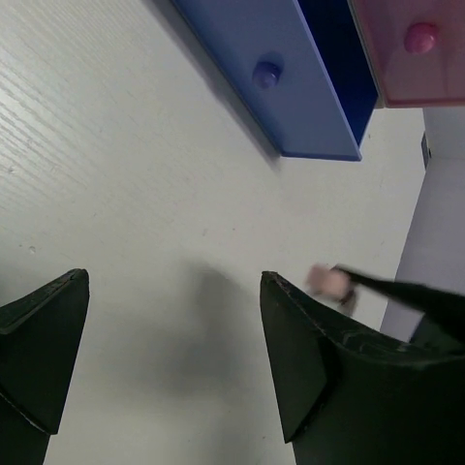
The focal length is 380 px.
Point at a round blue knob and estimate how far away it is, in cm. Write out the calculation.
Location: (265, 77)
Edge pixels: (253, 72), (278, 78)
Size in pixels = √((278 - 253)² + (78 - 72)²) = 26 px
True size ≈ 1.8 cm
Distance = focal length × true size / size in pixels = 380 × 1.8 / 26 = 26.3 cm
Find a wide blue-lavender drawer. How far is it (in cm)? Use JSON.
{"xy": [292, 55], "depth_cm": 24.8}
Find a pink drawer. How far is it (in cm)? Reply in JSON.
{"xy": [431, 48], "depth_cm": 26.2}
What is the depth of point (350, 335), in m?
0.082
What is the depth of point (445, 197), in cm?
87.2
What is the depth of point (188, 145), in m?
0.278
